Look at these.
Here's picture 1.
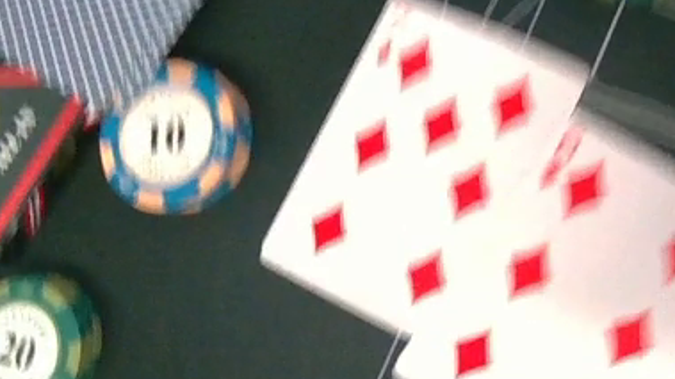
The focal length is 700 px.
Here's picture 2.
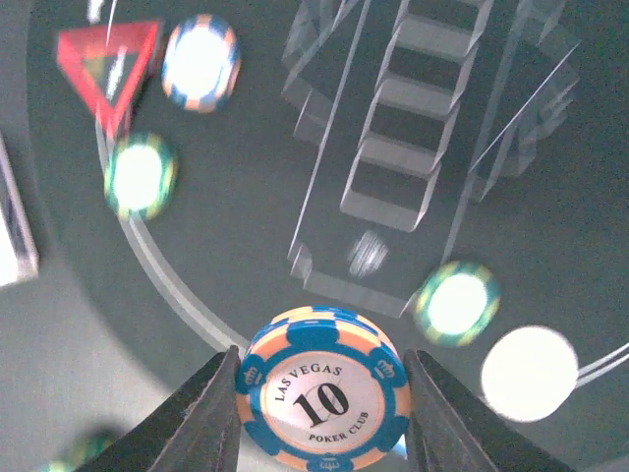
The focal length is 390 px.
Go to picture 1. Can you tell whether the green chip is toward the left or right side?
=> Left
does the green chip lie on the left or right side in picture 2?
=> Right
